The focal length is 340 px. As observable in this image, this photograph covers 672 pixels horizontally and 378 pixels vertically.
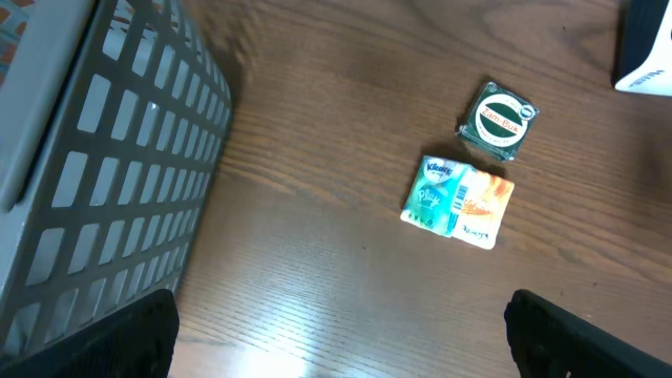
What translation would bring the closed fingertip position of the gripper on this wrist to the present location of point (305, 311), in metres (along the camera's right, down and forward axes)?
(-0.037, 0.101, 0.283)

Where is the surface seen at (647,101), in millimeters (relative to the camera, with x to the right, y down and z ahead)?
(348, -100, 380)

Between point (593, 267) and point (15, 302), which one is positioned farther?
point (593, 267)

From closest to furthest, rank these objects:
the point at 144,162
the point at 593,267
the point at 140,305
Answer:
the point at 140,305, the point at 144,162, the point at 593,267

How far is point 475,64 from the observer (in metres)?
0.386

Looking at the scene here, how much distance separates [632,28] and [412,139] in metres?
0.271

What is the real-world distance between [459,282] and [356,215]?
136mm

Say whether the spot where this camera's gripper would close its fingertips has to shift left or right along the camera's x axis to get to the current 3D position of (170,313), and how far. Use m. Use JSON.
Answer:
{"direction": "left", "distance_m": 0.047}

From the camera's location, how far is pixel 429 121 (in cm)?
38.4

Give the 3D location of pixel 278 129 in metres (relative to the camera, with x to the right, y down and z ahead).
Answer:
(-0.068, -0.068, 0.387)

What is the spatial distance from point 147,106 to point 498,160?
13.50 inches

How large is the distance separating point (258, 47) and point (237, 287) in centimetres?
27.3

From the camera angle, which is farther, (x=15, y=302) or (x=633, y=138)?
(x=633, y=138)

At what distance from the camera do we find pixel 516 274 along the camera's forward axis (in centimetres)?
37.6

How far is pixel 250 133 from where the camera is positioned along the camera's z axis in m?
0.387

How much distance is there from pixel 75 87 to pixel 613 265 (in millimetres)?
492

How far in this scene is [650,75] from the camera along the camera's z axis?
1.127 ft

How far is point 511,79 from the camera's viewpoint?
0.384 meters

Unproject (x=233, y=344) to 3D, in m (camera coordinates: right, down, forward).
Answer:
(-0.118, 0.173, 0.378)

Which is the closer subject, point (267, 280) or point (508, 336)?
point (508, 336)

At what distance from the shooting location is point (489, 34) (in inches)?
15.23

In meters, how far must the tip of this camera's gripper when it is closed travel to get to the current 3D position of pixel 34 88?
0.141

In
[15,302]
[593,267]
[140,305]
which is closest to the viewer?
[140,305]

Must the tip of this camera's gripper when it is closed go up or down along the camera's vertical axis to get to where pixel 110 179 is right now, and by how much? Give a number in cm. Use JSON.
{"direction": "up", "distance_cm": 4.0}

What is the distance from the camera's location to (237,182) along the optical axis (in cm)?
38.5

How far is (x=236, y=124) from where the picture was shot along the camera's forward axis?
388 mm

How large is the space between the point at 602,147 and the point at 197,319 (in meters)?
0.493
